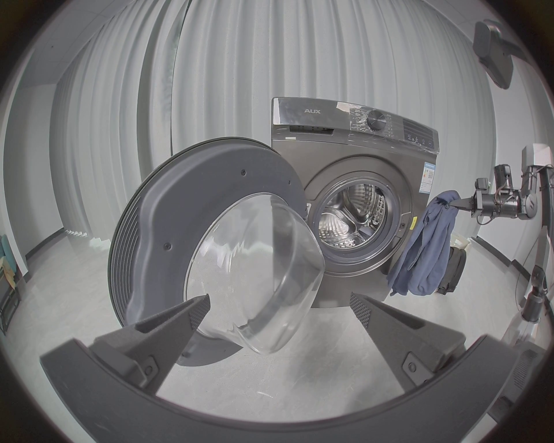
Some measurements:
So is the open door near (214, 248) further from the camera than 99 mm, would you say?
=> yes
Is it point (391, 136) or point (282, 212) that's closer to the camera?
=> point (282, 212)
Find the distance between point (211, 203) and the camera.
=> approximately 163 mm
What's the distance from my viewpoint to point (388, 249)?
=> approximately 506 mm
